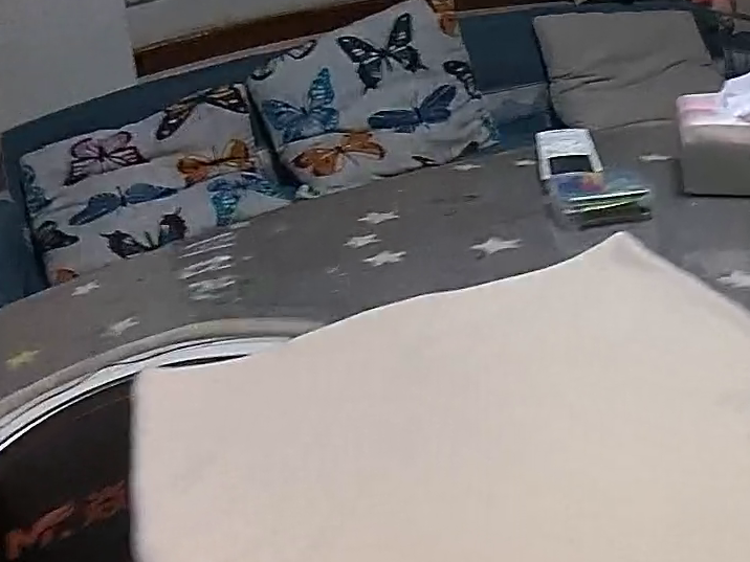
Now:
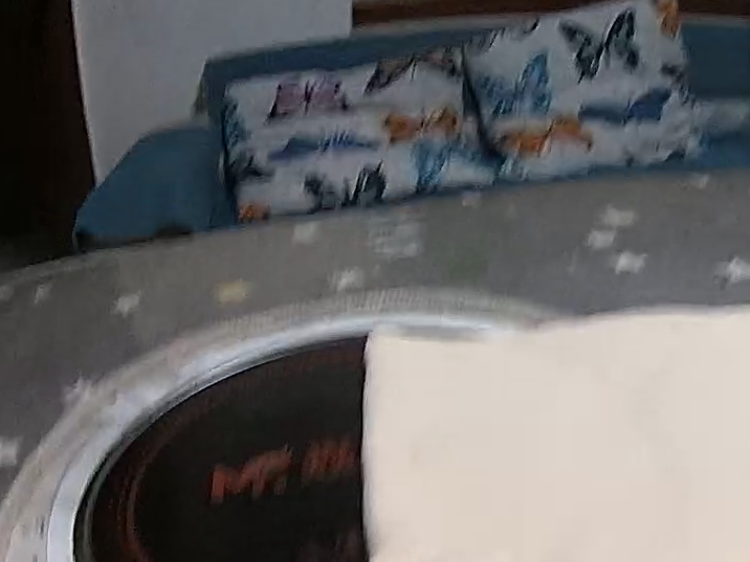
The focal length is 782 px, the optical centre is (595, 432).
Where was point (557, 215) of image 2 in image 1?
[322, 225]
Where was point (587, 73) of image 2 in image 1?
[371, 83]
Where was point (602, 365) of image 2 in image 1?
[356, 361]
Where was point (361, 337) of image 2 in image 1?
[131, 378]
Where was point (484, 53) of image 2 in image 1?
[267, 80]
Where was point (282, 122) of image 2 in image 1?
[79, 184]
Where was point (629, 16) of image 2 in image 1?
[405, 20]
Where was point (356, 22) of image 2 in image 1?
[142, 70]
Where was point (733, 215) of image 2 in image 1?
[494, 193]
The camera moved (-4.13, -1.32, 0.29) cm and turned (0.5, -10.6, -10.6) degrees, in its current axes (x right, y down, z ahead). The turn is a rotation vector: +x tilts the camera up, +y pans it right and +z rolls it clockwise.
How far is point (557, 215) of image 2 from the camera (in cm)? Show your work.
Same point in image 1: (322, 225)
Lens distortion: too large to triangulate
Depth by eye ≈ 56.6 cm
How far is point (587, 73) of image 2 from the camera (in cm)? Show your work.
Same point in image 1: (371, 83)
Lens distortion: too large to triangulate
Depth by eye ≈ 189.4 cm
